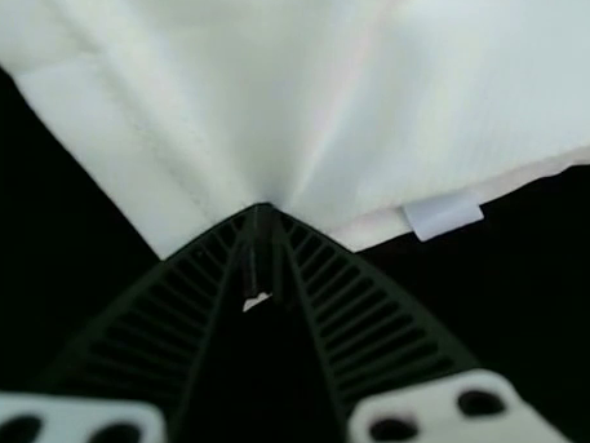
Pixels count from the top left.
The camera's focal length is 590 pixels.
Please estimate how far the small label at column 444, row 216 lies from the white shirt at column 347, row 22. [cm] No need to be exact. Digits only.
6
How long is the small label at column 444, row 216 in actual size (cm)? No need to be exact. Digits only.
2
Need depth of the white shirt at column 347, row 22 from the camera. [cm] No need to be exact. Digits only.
14
